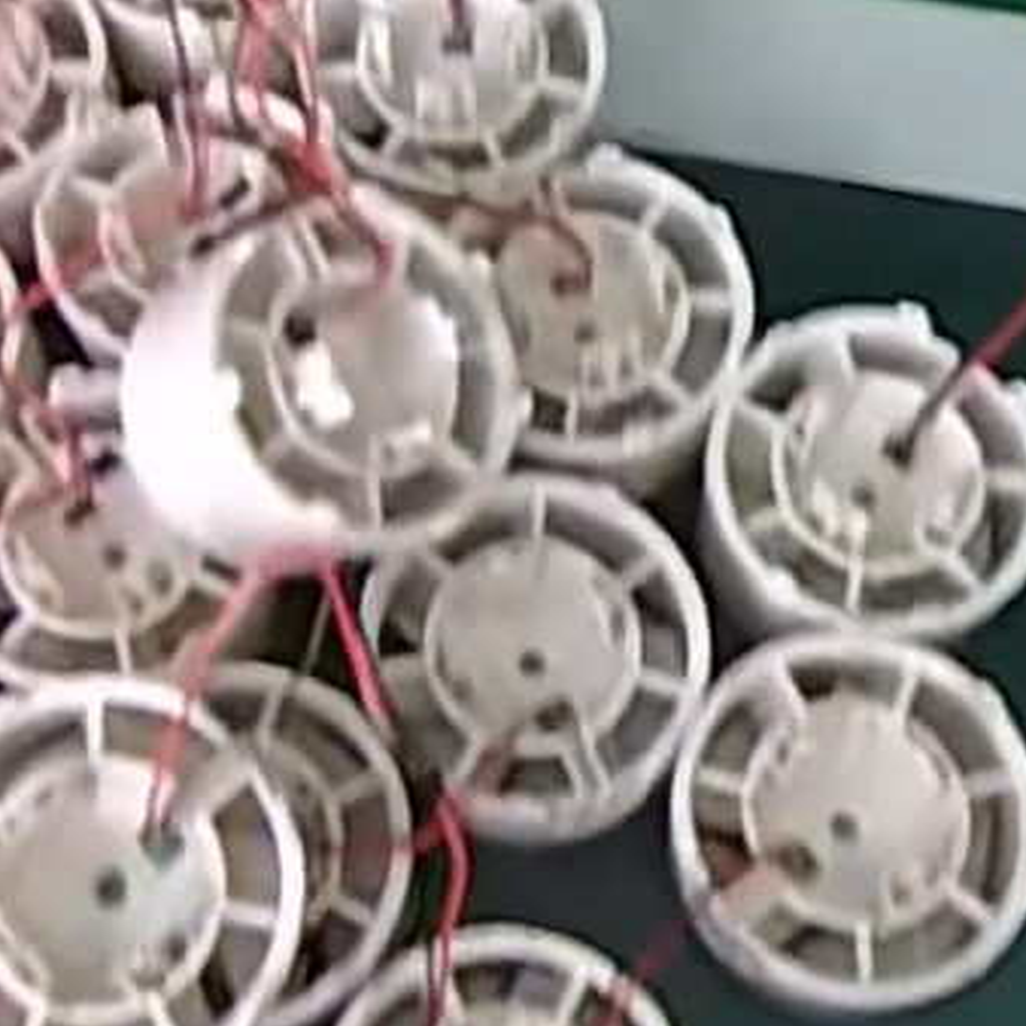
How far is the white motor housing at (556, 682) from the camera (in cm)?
30.9
